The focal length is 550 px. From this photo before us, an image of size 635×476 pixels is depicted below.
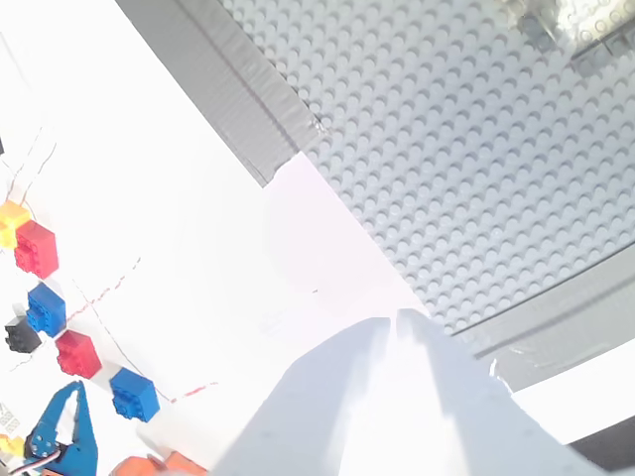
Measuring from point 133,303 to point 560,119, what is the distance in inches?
11.18

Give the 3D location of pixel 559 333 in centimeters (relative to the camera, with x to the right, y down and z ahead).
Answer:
(9.9, 5.4, 23.2)

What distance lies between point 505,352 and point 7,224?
34.1 cm

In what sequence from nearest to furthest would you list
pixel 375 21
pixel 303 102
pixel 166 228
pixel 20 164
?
pixel 375 21 → pixel 303 102 → pixel 166 228 → pixel 20 164

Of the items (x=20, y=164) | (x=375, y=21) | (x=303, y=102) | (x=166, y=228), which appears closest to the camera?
(x=375, y=21)

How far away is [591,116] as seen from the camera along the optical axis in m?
0.188

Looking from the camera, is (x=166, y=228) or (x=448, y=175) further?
(x=166, y=228)

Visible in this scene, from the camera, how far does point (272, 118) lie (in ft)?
0.789

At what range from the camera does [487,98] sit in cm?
20.1

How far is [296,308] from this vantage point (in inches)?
11.12

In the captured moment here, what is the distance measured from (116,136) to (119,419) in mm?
278

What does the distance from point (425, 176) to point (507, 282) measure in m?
0.060

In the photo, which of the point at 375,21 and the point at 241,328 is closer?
the point at 375,21

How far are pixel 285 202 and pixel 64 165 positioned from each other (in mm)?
168

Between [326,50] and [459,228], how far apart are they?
9.4 centimetres

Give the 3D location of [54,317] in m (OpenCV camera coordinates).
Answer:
(-0.236, 0.080, 0.366)

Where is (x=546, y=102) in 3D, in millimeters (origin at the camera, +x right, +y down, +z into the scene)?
(77, -44, 194)

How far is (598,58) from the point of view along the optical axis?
0.169 m

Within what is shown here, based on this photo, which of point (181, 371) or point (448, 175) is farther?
point (181, 371)

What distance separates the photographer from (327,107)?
0.229 metres

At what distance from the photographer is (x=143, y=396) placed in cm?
35.2

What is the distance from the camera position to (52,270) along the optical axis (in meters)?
0.346

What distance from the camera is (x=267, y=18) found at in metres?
0.220
